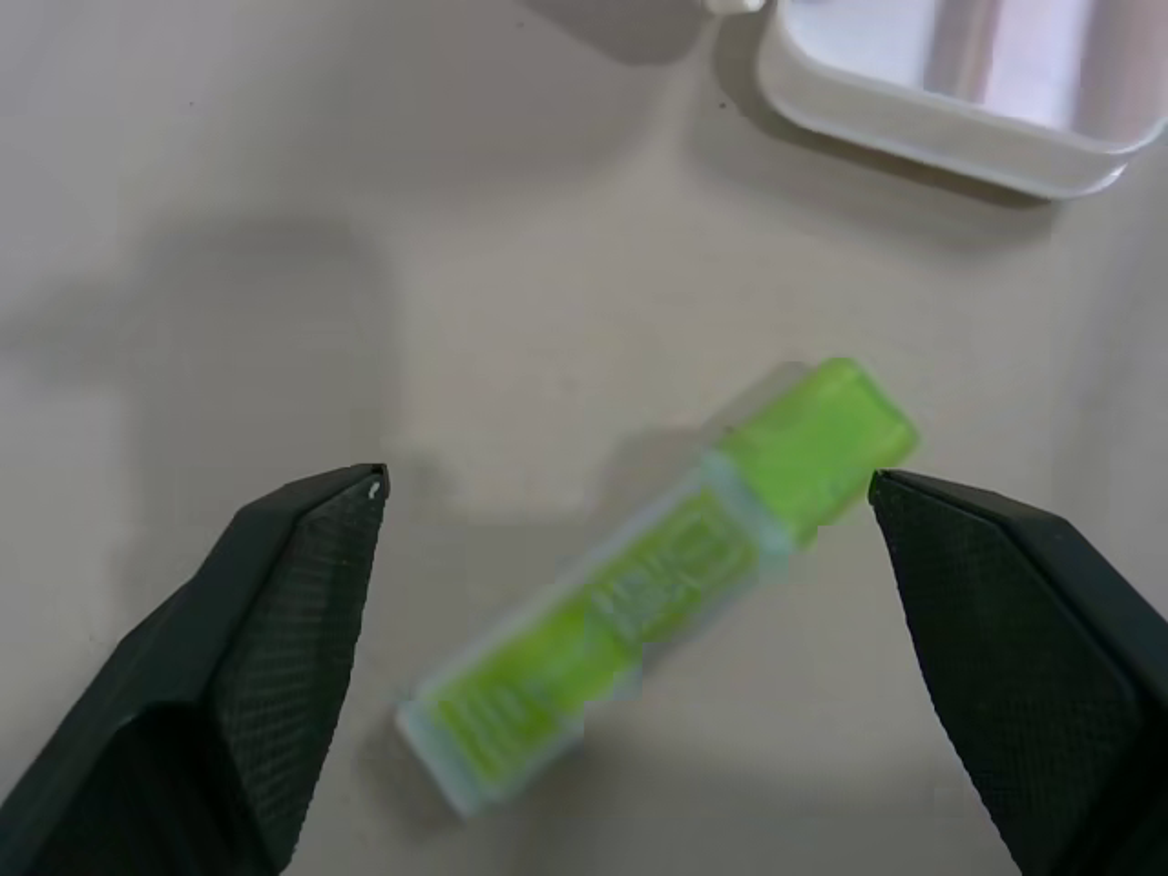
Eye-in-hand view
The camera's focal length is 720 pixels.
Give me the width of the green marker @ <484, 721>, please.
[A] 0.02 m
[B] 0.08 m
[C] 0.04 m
A
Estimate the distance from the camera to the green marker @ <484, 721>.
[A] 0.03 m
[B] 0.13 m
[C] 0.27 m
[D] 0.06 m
B
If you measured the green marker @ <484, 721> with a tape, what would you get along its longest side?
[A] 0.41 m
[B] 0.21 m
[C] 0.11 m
C
